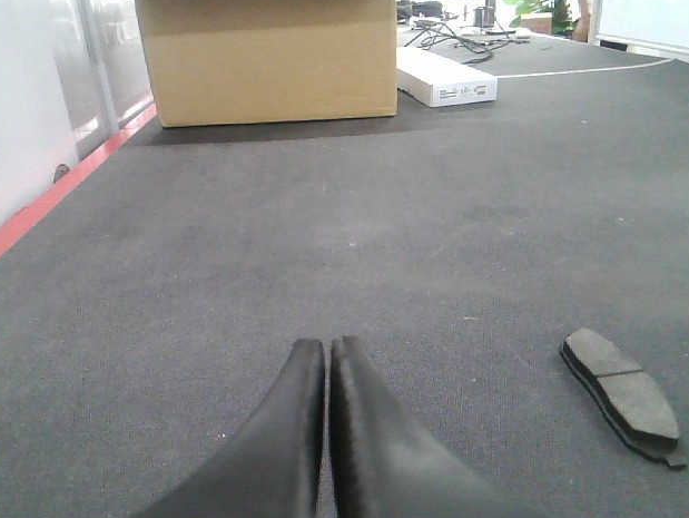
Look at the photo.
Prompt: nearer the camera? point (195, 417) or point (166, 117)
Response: point (195, 417)

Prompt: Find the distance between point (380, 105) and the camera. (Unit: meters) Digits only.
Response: 1.02

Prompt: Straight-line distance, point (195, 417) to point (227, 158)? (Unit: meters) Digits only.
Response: 0.57

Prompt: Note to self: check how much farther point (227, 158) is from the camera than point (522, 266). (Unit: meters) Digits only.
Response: 0.35

